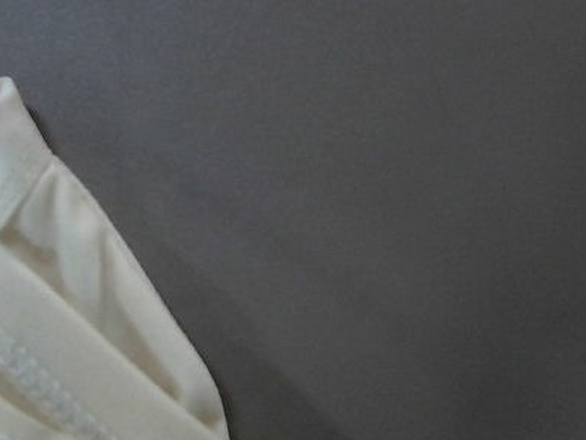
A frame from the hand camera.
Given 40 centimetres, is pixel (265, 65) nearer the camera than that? Yes
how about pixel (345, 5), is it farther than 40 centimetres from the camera No
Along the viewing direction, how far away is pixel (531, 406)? 16.3 centimetres
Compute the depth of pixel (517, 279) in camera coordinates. 16.7 centimetres
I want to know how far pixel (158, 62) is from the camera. 16.9 centimetres
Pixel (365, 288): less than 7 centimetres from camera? No
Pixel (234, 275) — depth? 16.3 centimetres
